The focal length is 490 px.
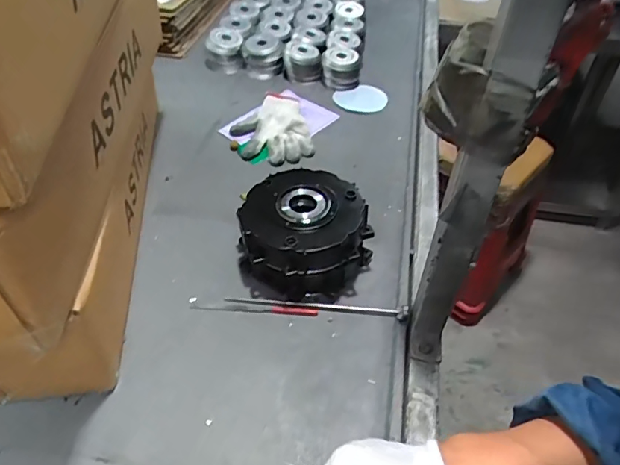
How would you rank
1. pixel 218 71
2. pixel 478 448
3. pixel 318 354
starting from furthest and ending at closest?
pixel 218 71 → pixel 318 354 → pixel 478 448

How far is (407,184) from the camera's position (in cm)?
87.9

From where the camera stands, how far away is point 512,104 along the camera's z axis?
39.4cm

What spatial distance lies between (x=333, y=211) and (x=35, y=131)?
384mm

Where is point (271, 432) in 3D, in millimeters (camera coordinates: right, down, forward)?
(-44, 227, 559)

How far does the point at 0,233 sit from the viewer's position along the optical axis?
1.140ft

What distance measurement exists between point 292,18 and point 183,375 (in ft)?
2.90

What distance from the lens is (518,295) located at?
1.67 m

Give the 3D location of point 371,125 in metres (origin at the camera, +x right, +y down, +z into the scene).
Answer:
(0.127, -0.221, 1.016)

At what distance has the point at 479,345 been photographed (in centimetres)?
153.3

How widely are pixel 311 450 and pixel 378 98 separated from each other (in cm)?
73.0

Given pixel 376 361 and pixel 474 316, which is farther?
pixel 474 316

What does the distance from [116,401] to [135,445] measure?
0.203 ft

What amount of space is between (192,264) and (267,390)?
0.777 feet

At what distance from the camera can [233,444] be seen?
1.797 feet

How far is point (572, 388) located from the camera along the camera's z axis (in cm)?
33.8

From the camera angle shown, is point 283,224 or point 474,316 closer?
point 283,224

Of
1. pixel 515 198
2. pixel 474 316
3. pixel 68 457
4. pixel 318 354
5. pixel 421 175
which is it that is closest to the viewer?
pixel 68 457

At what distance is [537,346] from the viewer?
1.53 metres

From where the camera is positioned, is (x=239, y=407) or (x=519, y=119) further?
(x=239, y=407)

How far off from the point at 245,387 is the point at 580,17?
1.667ft

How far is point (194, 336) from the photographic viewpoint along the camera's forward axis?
25.38 inches

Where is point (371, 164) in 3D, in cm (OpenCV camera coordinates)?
(12.1, -13.2, 96.2)
